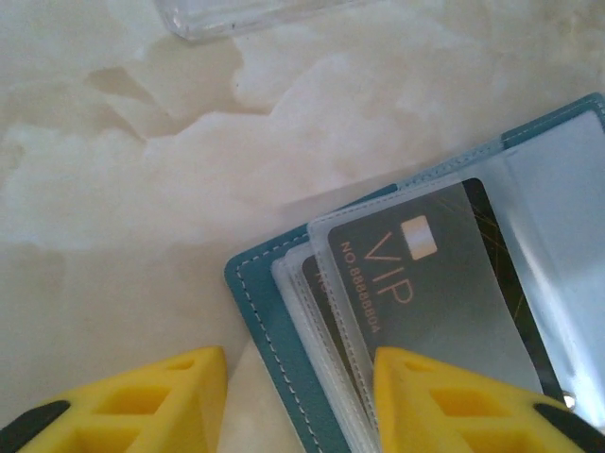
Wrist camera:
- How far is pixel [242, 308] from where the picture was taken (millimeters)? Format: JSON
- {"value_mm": 96}
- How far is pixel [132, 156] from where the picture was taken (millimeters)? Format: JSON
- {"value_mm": 93}
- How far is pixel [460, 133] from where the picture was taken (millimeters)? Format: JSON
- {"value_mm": 127}
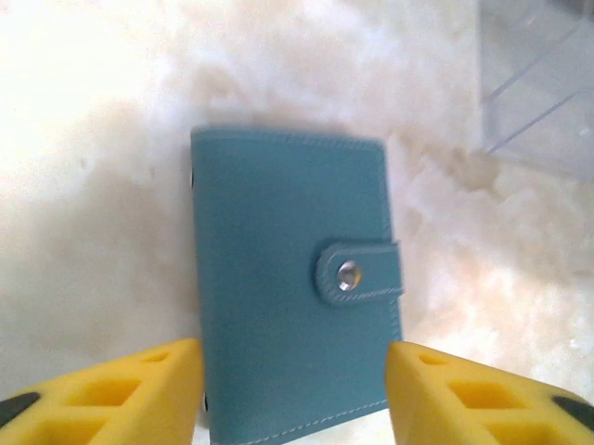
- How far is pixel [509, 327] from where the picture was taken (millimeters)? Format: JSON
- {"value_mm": 199}
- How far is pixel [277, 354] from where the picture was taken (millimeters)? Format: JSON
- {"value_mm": 118}
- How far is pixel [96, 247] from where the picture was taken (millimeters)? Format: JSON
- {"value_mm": 115}
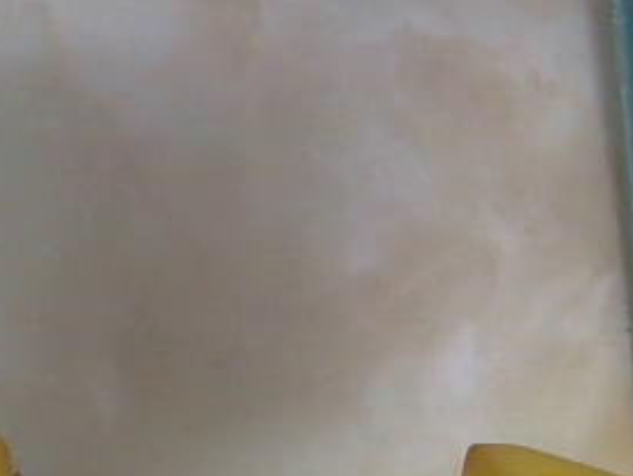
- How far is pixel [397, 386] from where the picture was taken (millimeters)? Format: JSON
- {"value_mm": 142}
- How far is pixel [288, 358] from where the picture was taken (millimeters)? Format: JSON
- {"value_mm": 134}
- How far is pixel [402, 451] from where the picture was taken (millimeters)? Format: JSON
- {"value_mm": 142}
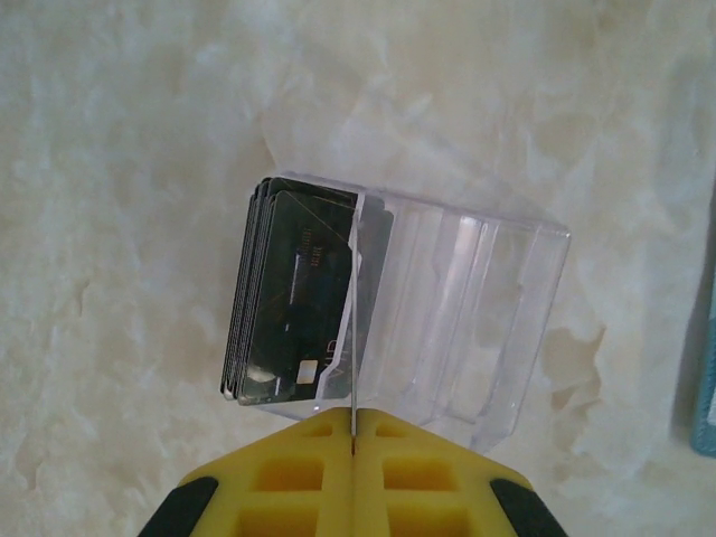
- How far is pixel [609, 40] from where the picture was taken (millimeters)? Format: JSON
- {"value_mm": 188}
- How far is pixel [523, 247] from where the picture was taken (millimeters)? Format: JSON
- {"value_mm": 207}
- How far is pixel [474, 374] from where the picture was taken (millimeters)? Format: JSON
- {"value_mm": 220}
